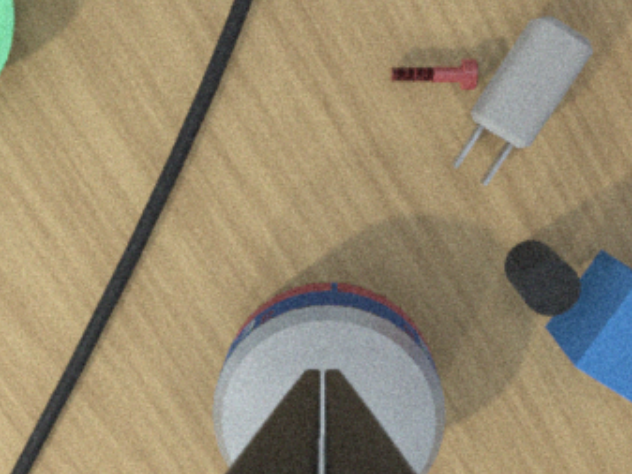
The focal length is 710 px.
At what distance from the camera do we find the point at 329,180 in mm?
277

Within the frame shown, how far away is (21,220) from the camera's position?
0.285 metres

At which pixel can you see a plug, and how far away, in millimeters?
(527, 87), 244 millimeters

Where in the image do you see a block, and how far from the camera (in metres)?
[627,330], 0.249 metres

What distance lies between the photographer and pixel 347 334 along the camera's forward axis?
0.255 meters

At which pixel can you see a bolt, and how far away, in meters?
[439,74], 0.257 meters

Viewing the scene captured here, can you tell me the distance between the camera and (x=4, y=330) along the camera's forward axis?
0.975ft

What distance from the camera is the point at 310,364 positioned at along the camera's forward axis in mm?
259

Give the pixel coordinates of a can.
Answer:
[323,341]

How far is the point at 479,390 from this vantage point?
297 mm

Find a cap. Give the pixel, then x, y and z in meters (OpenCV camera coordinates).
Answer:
(542, 278), at (0.081, 0.014, 0.255)
